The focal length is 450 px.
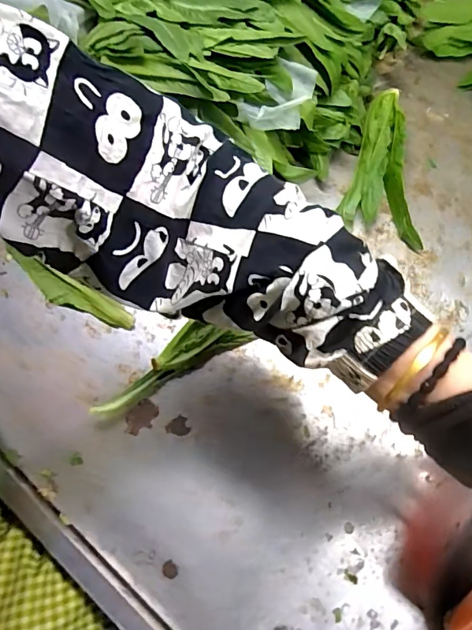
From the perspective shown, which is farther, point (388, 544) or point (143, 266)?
point (388, 544)

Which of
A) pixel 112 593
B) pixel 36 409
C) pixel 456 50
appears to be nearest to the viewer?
pixel 112 593

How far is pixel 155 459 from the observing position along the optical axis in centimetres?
48.3

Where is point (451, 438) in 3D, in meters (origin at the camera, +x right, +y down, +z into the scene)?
(0.118, 0.067, 0.241)

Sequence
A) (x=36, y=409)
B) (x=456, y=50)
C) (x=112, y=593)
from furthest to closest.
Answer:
(x=456, y=50) → (x=36, y=409) → (x=112, y=593)

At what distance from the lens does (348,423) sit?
0.480m

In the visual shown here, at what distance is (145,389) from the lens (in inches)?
19.76

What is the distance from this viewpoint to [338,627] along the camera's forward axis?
1.392 feet

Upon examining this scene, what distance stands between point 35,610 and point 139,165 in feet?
1.332

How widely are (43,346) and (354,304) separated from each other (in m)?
0.394

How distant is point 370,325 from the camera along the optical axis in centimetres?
25.3

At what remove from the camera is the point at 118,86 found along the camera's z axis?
0.816 ft

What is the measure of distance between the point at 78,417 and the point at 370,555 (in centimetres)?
32.4

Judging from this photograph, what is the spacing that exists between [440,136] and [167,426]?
0.521m

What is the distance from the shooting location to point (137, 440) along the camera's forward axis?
49.0cm

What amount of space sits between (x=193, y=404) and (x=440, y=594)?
299 mm

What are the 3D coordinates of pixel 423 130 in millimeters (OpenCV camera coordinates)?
(265, -261, 602)

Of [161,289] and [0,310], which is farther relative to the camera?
[0,310]

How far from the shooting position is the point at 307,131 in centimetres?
52.7

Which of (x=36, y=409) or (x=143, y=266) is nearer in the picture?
(x=143, y=266)

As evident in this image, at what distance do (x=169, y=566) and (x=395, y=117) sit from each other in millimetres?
592

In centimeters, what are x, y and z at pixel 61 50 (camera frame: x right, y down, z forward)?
(-8.5, -13.0, 22.4)

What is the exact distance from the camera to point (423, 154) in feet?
1.921
